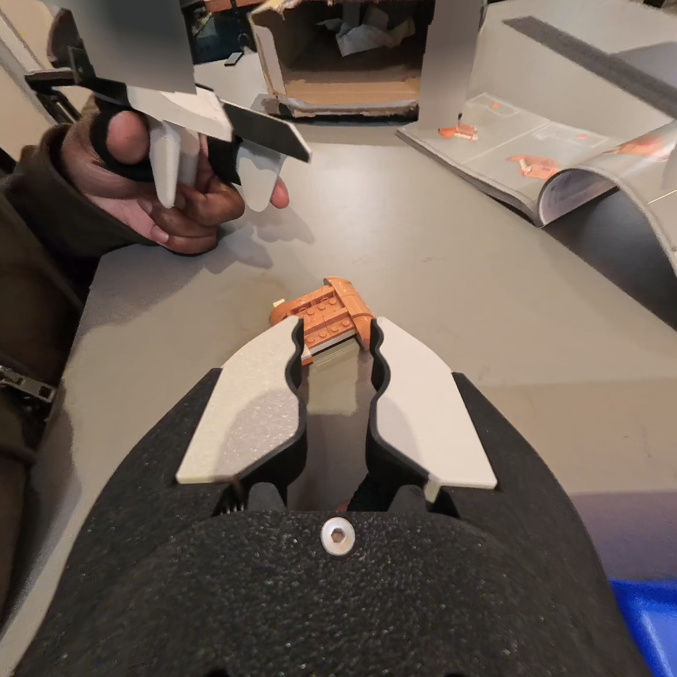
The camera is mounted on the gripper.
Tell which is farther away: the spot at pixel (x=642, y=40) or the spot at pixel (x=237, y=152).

The spot at pixel (x=642, y=40)

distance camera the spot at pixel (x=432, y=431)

7.4 cm

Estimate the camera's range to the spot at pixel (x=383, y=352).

10.3 cm

